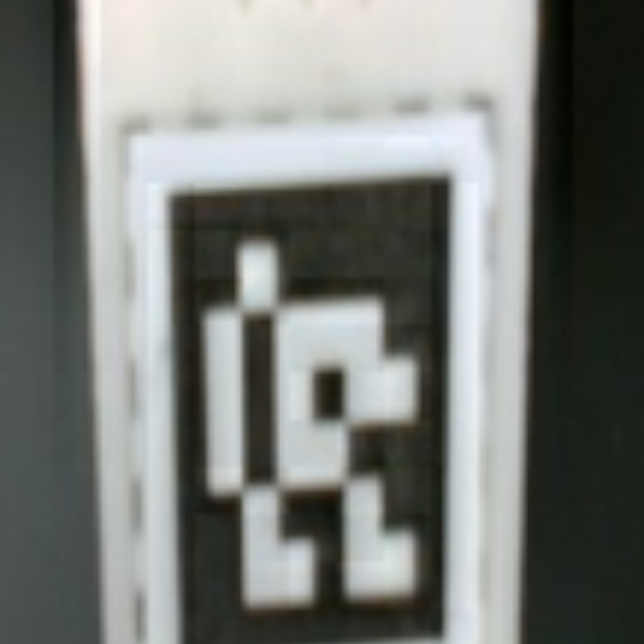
Q: depth from camera for the point at (611, 605)
A: 0.128 metres
Q: What is the distance between the camera and the point at (623, 186)?
A: 0.111 metres
Q: For this image, determine the depth of the point at (552, 381).
A: 0.117 metres
